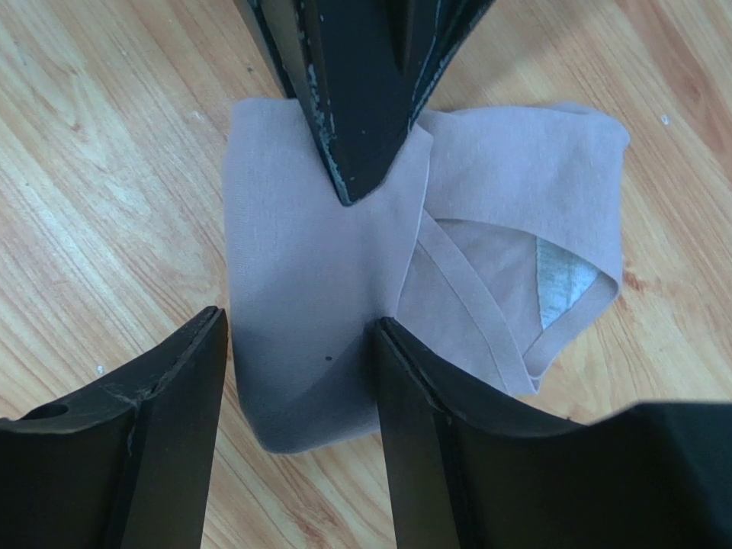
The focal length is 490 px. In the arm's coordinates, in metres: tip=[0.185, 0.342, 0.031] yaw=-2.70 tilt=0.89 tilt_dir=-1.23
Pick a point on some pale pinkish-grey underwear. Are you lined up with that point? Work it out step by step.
Pale pinkish-grey underwear: at (325, 275)
Going straight down, the gripper lands at: (299, 329)
Error right in the picture ~ 0.005 m
Error up in the picture ~ 0.016 m
Picture right, in the arm's axes = (cos(yaw), sin(yaw)) = (cos(-2.70), sin(-2.70)) = (-0.904, -0.427)
Picture up, in the arm's axes = (-sin(yaw), cos(yaw)) = (0.427, -0.904)
Move = error right * picture right + error up * picture up = 0.005 * (-0.904, -0.427) + 0.016 * (0.427, -0.904) = (0.002, -0.017) m
Goal = tip + move = (0.185, 0.342) + (0.002, -0.017) = (0.187, 0.325) m
Length of the move = sqrt(0.002**2 + (-0.017)**2) = 0.017 m
Lined up (within 0.02 m)? 0.017 < 0.02, so yes
